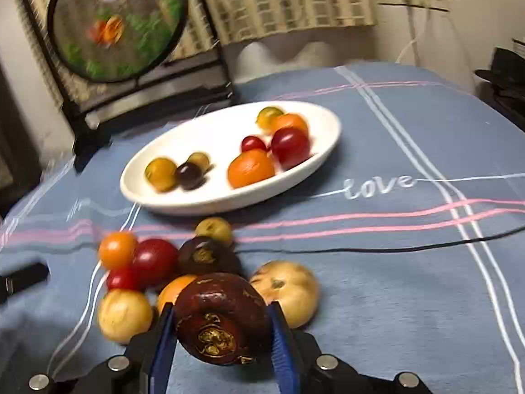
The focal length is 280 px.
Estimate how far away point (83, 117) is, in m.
0.508
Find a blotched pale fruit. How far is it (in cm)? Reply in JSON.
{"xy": [286, 290], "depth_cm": 14.1}
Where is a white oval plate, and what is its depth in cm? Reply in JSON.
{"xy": [227, 204], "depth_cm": 21.8}
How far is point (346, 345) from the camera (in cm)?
13.4
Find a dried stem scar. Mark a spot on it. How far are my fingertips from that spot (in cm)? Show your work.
Where the fingertips would meet: pixel (226, 316), depth ≈ 12.9 cm
Dried stem scar: pixel (216, 341), depth ≈ 10.6 cm
Forward = object depth − fingertip depth = 10.6 − 12.9 = -2.3 cm
Right of the fingertips ≈ -0.4 cm
Down from the fingertips ≈ 0.4 cm
Distance = √(forward² + right² + down²) = √((-2.3)² + (-0.4)² + 0.4²) = 2.4 cm
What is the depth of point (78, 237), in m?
0.289
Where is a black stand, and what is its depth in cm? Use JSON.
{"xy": [119, 14], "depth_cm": 35.8}
